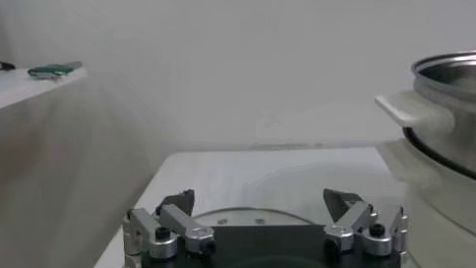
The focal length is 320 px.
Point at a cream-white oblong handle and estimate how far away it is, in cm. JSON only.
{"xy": [415, 112], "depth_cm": 29.2}
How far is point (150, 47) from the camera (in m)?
0.671
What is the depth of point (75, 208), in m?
0.808
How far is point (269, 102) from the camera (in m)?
0.679
